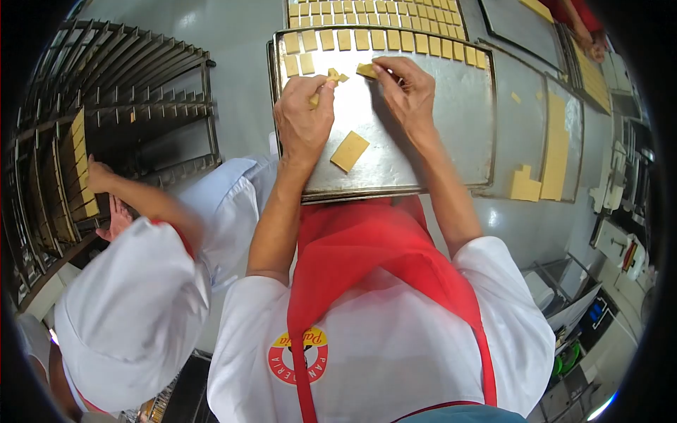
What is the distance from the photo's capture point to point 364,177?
1.290 feet

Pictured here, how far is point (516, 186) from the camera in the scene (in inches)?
18.30

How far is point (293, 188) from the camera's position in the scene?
1.013 feet

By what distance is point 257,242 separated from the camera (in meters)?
0.352

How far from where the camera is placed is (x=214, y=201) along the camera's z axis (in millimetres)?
452

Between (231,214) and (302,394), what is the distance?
0.427 m

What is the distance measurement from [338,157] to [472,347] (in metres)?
0.349

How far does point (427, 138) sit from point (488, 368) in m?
0.306

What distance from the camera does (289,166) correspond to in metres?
0.297

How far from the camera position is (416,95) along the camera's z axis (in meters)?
0.239

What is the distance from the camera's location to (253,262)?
354 millimetres

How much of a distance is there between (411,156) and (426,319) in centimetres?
30.1

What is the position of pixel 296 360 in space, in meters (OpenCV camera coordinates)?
(-0.034, 0.140, 0.180)

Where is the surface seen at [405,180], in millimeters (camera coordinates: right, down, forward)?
(145, -75, 404)

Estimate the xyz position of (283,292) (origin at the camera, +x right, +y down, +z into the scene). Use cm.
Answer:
(-6.9, 10.6, 29.4)

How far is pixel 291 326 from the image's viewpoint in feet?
0.712
